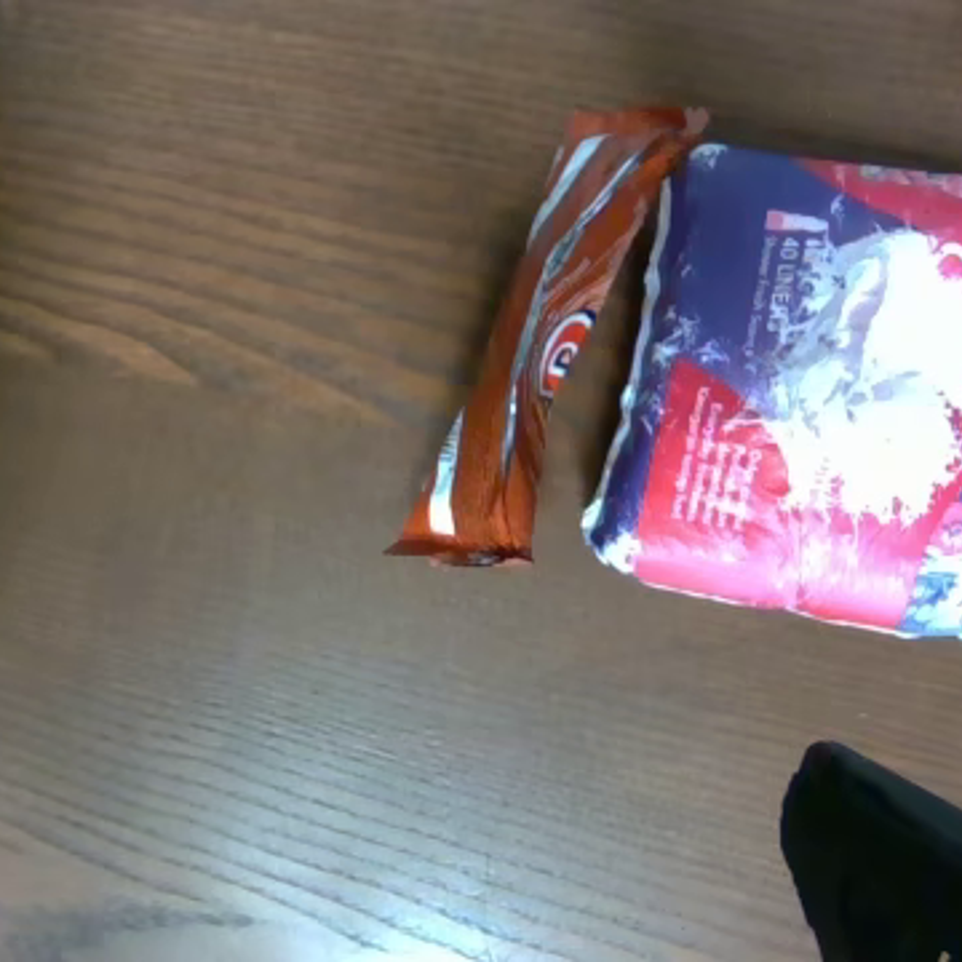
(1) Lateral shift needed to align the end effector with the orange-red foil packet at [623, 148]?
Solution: 3.3 in right.
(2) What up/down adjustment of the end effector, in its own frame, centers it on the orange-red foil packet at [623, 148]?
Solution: 1.8 in up.
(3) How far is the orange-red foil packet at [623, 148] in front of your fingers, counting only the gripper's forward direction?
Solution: About 9.2 in.
